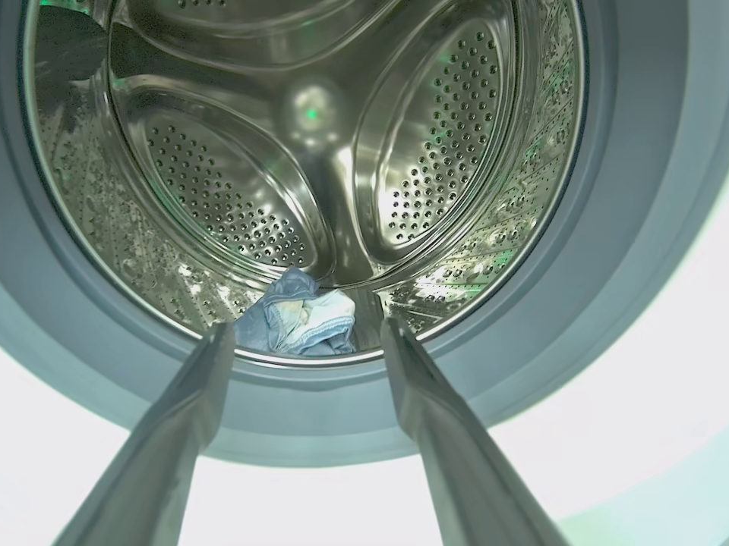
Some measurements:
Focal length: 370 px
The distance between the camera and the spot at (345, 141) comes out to 435 millimeters.
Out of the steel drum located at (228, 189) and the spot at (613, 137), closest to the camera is the spot at (613, 137).
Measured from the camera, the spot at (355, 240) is 494 millimeters away.
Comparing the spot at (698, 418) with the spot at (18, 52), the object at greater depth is the spot at (698, 418).
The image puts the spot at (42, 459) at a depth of 183 millimeters.
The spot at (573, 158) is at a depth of 189 millimeters.
